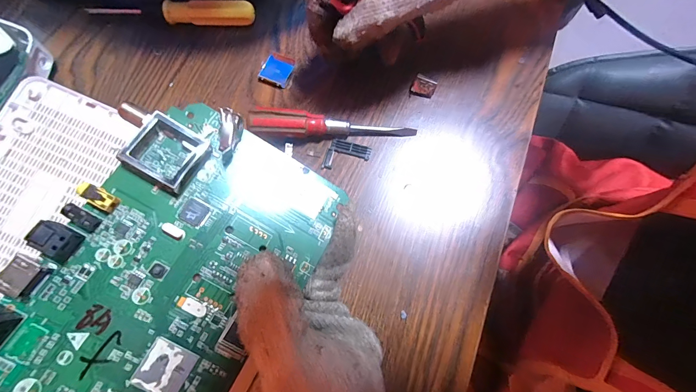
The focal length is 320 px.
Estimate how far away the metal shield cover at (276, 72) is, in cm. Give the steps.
Opposite edges: (261, 66), (290, 77)
True size across the line of sight: about 2.9 cm
Size in the image = sqrt((290 - 261)^2 + (77 - 66)^2) = 31 px
Distance = focal length * true size / size in the image = 320 * 2.9 / 31 = 29.9 cm
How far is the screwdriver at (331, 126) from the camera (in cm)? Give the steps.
Opposite edges: (247, 118), (415, 134)
True size across the line of sight: about 14.3 cm
Size in the image = sqrt((415 - 247)^2 + (134 - 118)^2) = 169 px
Distance = focal length * true size / size in the image = 320 * 14.3 / 169 = 27.1 cm
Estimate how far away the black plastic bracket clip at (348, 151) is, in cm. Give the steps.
Opposite edges: (325, 153), (371, 153)
True size across the line of sight: about 4.0 cm
Size in the image = 371 - 325 = 46 px
Distance = focal length * true size / size in the image = 320 * 4.0 / 46 = 27.8 cm
